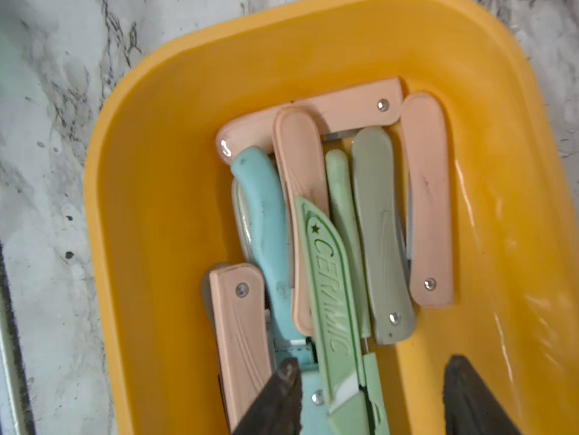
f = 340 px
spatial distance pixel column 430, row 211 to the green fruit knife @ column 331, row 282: 5.4 cm
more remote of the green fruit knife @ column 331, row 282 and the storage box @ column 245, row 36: The green fruit knife
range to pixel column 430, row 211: 14.9 cm
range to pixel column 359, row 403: 15.5 cm
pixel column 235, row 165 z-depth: 16.3 cm
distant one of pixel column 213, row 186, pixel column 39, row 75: Pixel column 39, row 75
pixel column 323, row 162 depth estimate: 16.0 cm
